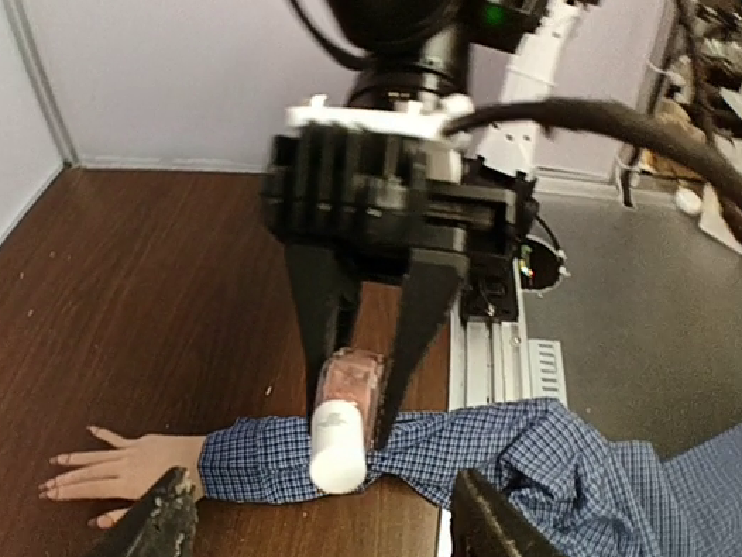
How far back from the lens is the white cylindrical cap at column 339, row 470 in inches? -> 4.7 inches
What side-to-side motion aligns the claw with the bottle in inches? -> right by 0.3 inches
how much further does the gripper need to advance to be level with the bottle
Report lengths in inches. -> 2.3 inches
